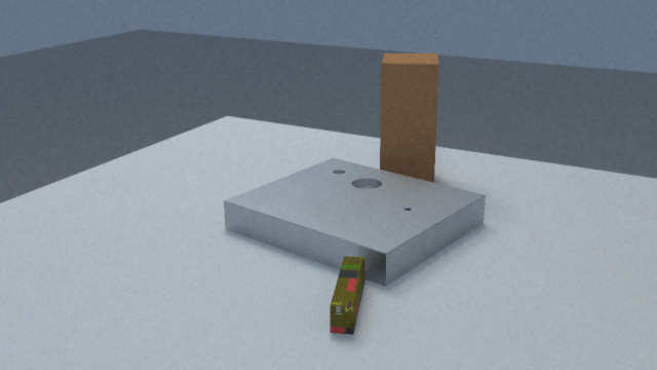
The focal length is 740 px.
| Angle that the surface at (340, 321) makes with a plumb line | 0 degrees |
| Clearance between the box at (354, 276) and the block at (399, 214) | 0.5 centimetres |
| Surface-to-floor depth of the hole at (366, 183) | 0.8 centimetres |
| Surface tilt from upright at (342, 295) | 90 degrees |
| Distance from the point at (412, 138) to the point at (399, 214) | 13.6 centimetres |
